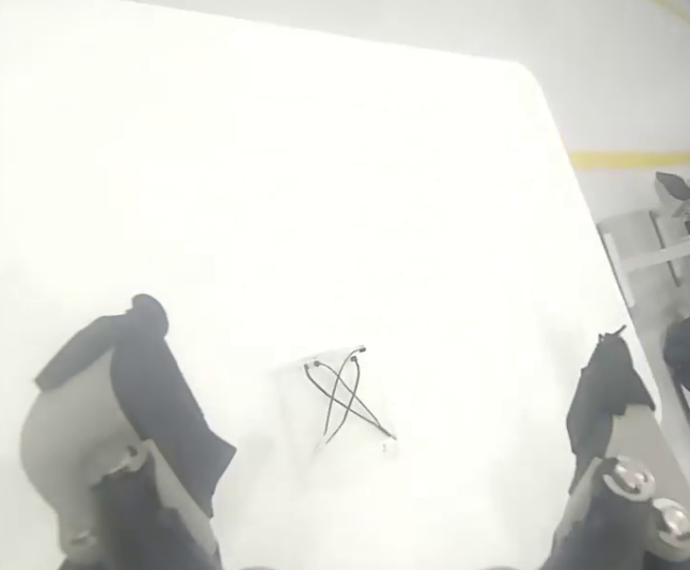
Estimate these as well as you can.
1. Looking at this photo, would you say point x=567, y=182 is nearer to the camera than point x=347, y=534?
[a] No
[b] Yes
a
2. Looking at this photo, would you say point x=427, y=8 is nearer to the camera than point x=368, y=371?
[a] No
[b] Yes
a
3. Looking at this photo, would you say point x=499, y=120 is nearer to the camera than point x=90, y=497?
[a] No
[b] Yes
a
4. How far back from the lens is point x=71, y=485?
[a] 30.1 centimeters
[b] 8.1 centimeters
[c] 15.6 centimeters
b
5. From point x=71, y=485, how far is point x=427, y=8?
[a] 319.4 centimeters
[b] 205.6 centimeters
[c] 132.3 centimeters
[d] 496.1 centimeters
b
